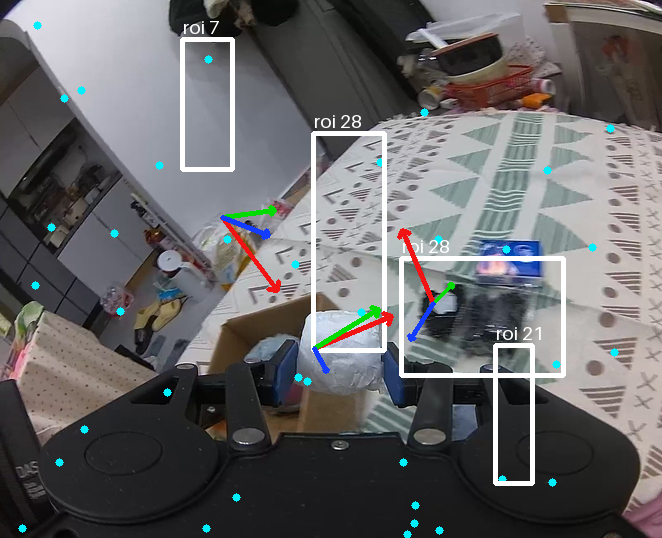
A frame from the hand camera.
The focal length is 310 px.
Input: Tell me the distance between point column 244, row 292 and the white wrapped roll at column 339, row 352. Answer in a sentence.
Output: I'd say 44.8 cm.
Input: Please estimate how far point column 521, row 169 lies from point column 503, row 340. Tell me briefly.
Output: Roughly 28.6 cm in a straight line.
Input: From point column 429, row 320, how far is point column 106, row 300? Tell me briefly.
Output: Looks like 244.9 cm.
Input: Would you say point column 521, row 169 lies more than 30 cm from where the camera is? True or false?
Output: true
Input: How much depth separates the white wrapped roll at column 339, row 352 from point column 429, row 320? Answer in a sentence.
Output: Point column 429, row 320 sits 17.9 cm further back.
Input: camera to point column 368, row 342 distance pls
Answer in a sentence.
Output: It's about 12.7 cm away.
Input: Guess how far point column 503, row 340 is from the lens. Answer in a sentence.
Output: The depth is 23.6 cm.
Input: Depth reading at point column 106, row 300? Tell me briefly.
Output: Looks like 186.7 cm.
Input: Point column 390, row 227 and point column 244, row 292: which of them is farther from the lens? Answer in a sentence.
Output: Point column 244, row 292 is deeper.
